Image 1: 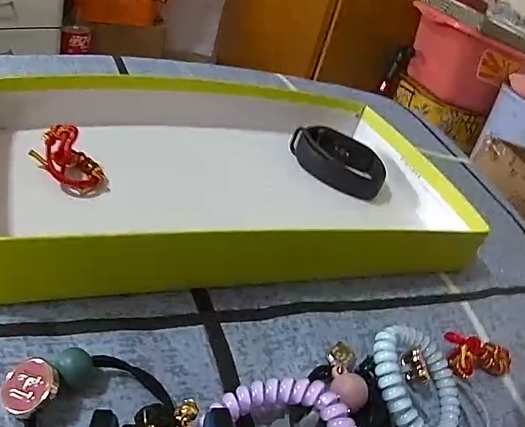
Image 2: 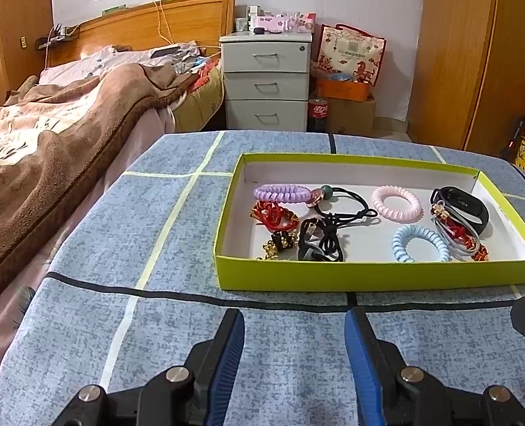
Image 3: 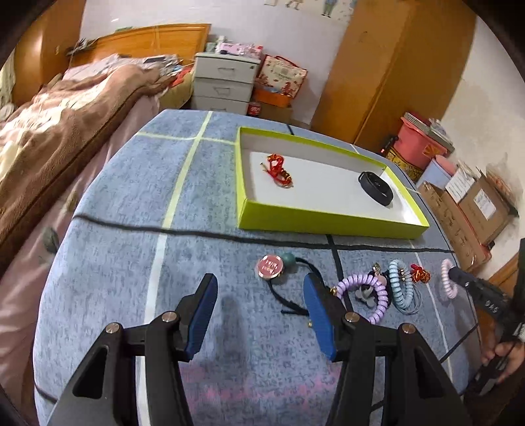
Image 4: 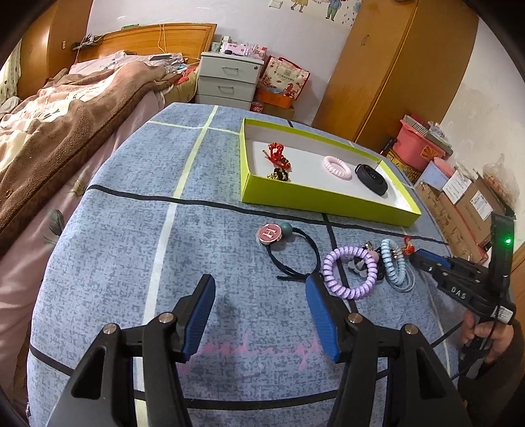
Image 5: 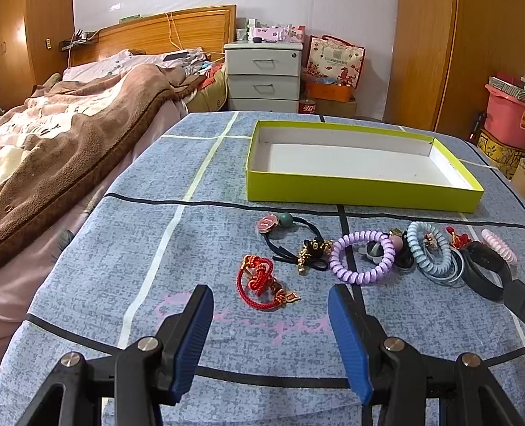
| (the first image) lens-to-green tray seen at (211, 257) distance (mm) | 175 |
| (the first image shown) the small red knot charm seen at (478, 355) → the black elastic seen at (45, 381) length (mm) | 196 |
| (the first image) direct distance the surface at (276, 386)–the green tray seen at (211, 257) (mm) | 56 |
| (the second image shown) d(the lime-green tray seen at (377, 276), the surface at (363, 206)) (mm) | 103 |
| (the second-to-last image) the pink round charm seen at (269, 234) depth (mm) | 170 |
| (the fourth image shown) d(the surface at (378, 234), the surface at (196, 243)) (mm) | 213 |
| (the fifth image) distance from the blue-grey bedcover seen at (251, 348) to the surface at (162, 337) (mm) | 87 |
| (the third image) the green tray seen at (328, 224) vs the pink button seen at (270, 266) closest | pink button |
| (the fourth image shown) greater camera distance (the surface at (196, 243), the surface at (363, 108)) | surface at (363, 108) |
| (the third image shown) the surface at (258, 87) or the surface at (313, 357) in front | surface at (313, 357) |
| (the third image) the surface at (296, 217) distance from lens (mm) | 171 |
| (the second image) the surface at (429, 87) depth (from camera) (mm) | 1263 |
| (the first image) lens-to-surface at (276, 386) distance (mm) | 144 |
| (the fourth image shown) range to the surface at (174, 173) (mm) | 196 |
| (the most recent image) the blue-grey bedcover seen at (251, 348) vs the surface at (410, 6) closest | blue-grey bedcover seen at (251, 348) |
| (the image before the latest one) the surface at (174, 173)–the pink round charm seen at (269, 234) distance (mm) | 120 |
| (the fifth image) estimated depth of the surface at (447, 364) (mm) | 64 |
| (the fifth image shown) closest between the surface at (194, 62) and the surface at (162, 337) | surface at (162, 337) |
